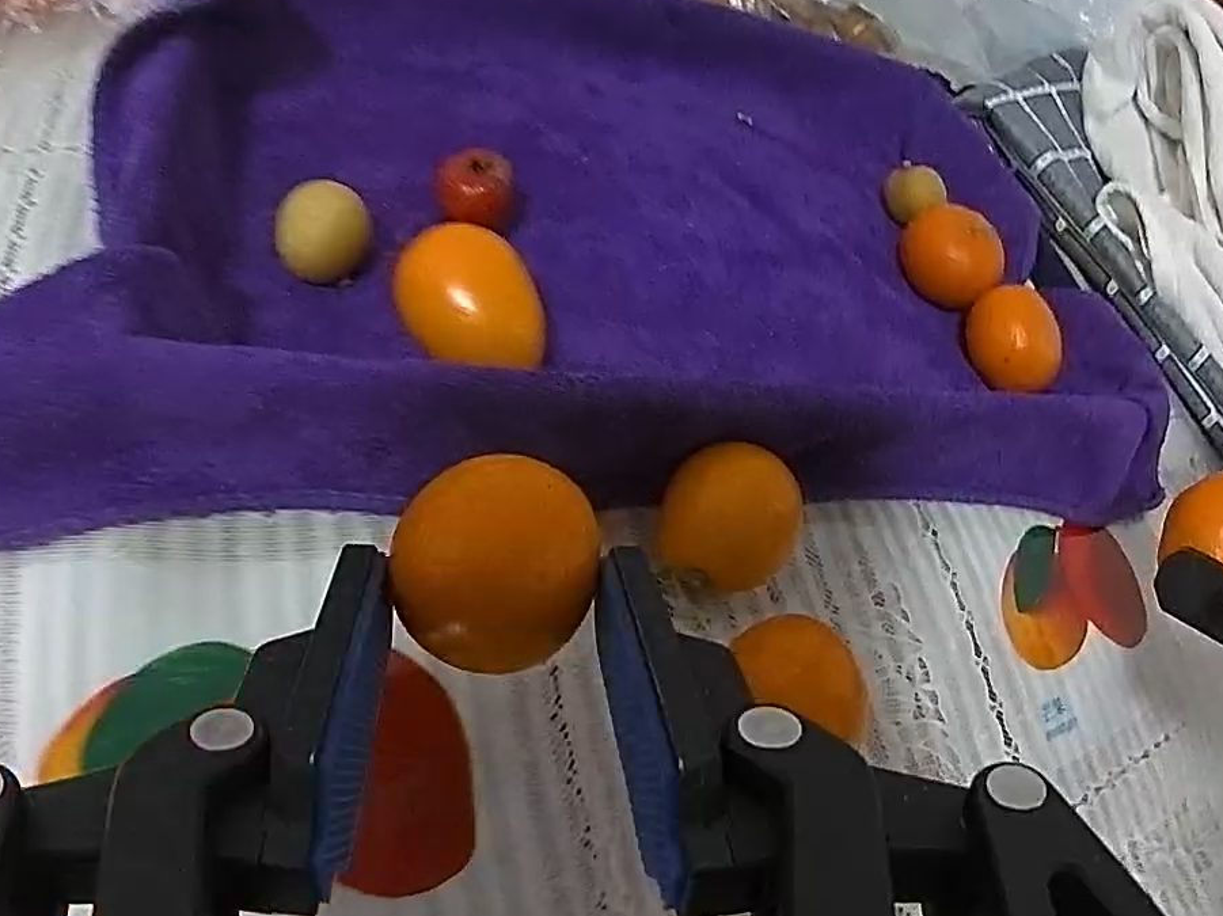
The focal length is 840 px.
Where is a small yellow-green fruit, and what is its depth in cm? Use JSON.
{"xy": [323, 230], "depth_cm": 19.7}
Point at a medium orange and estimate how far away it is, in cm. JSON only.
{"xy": [496, 565], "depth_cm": 11.0}
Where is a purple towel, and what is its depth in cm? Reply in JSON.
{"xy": [642, 151], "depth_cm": 28.8}
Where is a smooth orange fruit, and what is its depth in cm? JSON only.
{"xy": [468, 293], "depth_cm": 18.5}
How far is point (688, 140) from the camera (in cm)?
30.1
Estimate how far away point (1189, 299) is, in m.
0.30
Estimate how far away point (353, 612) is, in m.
0.10
